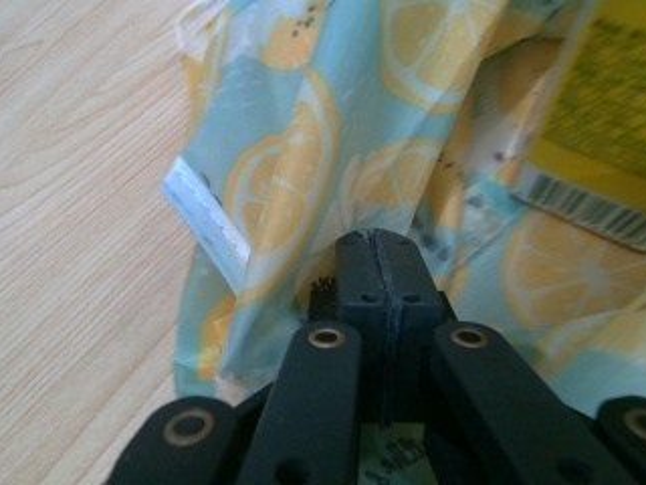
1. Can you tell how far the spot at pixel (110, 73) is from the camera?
0.188 meters
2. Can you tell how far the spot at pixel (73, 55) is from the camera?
0.197 meters
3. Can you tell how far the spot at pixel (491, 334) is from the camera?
0.073 meters
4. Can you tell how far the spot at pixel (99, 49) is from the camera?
0.194 meters
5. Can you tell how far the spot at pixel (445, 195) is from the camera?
0.135 meters
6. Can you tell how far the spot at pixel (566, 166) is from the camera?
0.108 meters
